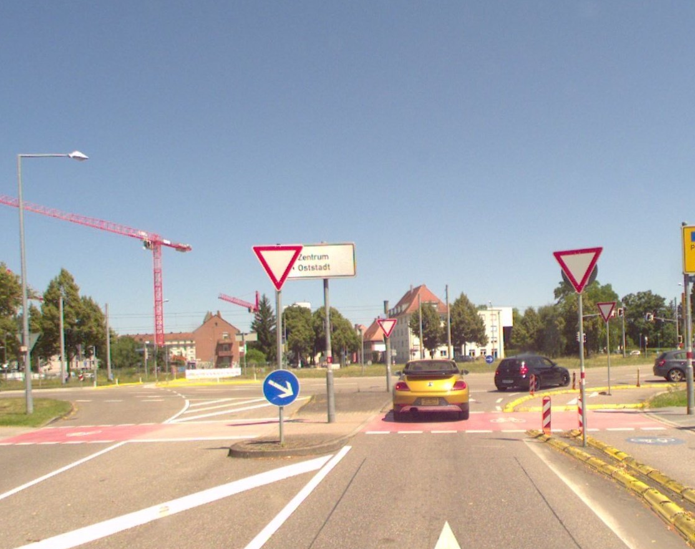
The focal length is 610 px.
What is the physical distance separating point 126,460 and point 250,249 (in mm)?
4185

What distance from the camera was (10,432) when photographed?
18544 mm

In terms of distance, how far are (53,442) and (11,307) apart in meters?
15.7

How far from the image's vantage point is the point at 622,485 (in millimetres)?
6329

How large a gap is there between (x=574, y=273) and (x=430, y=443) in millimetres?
3761

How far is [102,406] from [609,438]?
24799mm

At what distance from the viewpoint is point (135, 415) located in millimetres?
22457

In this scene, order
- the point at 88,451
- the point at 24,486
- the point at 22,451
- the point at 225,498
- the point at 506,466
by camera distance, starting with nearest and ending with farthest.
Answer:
the point at 225,498 < the point at 506,466 < the point at 24,486 < the point at 88,451 < the point at 22,451

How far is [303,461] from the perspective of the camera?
8.77 m

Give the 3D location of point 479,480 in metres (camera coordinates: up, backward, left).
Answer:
(-2.45, -6.94, -1.62)

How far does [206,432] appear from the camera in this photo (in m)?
14.4

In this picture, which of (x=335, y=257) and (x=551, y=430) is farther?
(x=335, y=257)

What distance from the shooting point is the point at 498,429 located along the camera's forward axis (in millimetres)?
11769

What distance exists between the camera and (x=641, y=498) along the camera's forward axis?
5.66 meters

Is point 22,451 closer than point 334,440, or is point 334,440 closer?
point 334,440

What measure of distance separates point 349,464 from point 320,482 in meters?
1.20

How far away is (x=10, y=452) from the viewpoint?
43.3ft

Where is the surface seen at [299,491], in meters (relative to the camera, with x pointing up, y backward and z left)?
(-2.39, -6.64, 0.49)

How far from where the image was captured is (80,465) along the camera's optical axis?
412 inches

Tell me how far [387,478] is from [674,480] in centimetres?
336

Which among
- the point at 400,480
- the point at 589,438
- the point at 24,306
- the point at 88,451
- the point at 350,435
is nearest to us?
the point at 400,480

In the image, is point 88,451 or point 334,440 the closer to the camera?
point 334,440

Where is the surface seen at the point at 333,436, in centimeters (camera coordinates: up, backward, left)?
(-289, -1079, 19)
